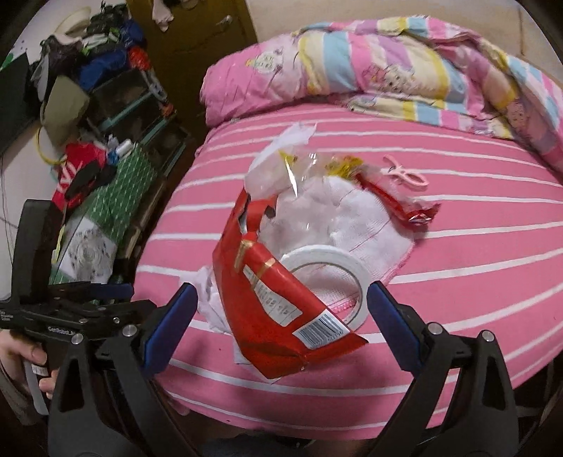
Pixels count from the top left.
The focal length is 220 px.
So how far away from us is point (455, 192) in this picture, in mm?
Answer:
269mm
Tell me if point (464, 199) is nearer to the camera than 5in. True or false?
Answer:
False
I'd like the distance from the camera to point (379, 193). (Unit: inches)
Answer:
8.7in
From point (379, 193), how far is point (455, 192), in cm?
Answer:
18.6cm
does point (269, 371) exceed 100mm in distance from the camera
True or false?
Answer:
True
